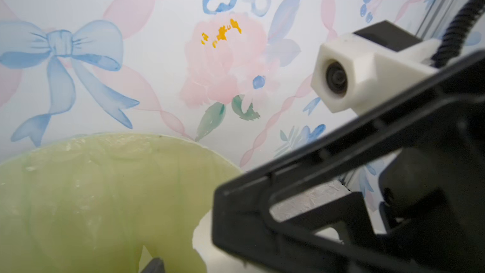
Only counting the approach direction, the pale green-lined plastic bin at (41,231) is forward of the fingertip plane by 93 millimetres.
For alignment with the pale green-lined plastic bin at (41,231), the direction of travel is left.
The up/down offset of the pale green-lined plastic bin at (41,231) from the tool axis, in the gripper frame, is 83 millimetres down.
